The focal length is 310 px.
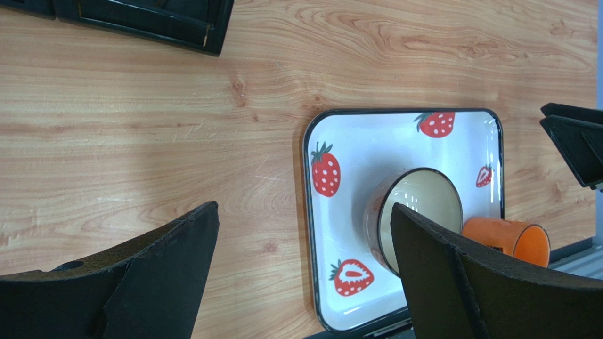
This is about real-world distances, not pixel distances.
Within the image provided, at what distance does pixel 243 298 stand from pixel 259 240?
64 millimetres

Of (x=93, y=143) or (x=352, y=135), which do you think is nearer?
(x=93, y=143)

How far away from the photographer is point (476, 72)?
47.8 centimetres

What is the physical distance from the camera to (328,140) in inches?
14.12

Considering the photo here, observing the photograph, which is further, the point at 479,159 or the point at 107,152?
the point at 479,159

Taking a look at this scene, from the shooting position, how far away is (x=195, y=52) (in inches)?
11.61

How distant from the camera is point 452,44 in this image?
45.2 cm

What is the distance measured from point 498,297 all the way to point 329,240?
0.305 meters

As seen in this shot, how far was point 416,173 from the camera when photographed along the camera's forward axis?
34.0cm

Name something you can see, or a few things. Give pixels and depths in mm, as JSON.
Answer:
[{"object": "tray", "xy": [396, 134], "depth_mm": 406}]

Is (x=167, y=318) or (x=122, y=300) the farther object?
(x=167, y=318)

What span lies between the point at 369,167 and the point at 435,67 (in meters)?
0.185

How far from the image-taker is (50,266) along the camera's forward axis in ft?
0.824

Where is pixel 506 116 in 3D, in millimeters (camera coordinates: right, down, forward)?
(340, -95, 515)

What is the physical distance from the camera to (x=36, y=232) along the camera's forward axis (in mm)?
246

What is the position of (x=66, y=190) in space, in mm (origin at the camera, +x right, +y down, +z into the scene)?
(-201, 16, 254)

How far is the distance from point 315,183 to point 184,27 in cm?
20.2

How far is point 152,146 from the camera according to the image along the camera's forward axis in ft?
0.923
